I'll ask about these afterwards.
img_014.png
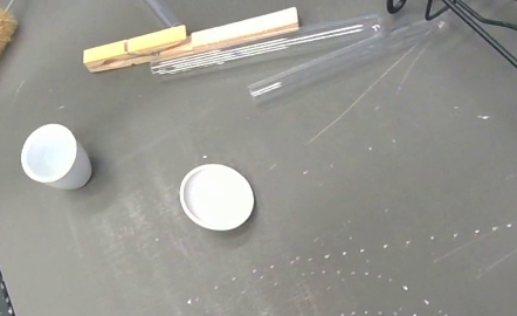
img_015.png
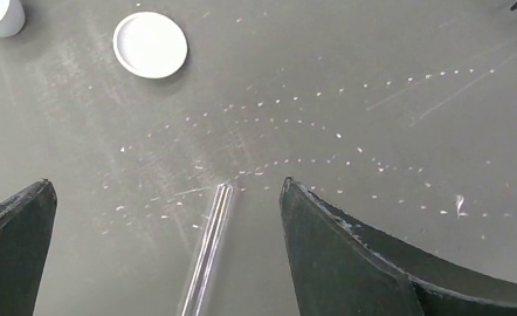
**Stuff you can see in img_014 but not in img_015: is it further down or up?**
up

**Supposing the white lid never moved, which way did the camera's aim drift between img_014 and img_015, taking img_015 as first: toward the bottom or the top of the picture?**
the top

